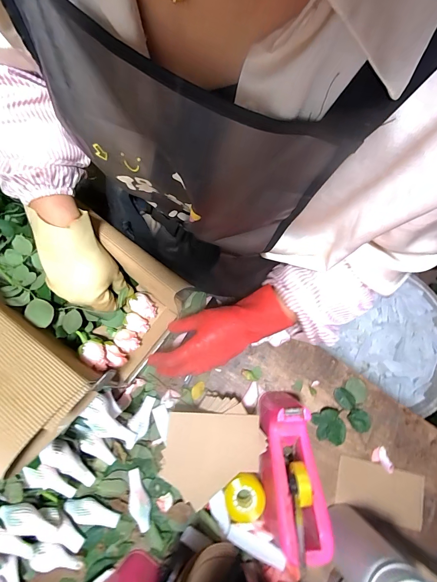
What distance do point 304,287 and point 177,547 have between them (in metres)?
0.441

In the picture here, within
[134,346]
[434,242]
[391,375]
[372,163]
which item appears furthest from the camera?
[391,375]

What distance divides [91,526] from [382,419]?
51.0cm

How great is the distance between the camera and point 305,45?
0.484 ft

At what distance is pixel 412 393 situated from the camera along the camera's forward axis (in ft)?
3.199

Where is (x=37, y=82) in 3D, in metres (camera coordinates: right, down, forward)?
(-0.193, -0.223, 0.318)

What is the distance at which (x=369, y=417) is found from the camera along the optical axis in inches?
20.40

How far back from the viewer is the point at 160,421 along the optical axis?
0.499m

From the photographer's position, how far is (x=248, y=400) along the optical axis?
1.696 ft

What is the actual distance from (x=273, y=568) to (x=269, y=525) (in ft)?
0.161

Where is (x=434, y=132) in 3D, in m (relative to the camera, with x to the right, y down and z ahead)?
(0.129, -0.094, 0.178)

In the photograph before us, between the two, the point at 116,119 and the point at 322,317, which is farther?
the point at 322,317

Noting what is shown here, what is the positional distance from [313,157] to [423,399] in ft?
3.487

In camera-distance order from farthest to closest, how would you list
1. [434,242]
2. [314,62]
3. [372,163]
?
1. [434,242]
2. [372,163]
3. [314,62]

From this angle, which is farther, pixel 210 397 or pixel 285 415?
pixel 210 397

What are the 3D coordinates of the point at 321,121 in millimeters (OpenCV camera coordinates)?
(62, -101, 178)

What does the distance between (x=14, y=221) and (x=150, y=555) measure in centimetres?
58.2

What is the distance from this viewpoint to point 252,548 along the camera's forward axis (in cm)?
44.9

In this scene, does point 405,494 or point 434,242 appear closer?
point 434,242

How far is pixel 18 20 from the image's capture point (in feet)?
0.676

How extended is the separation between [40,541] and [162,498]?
179mm

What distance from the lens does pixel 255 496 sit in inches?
17.53

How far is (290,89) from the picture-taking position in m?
0.163
